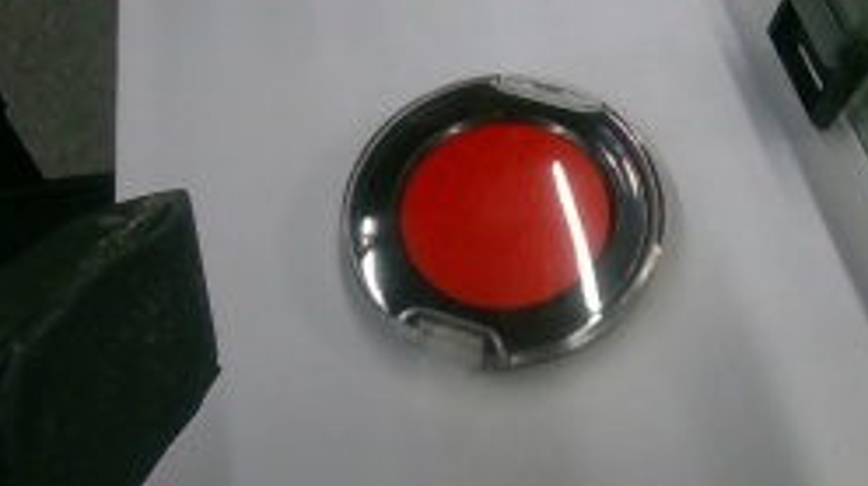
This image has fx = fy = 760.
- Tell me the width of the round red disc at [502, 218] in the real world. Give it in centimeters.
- ~4.0 centimeters
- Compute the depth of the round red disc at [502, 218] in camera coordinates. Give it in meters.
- ~0.146 meters
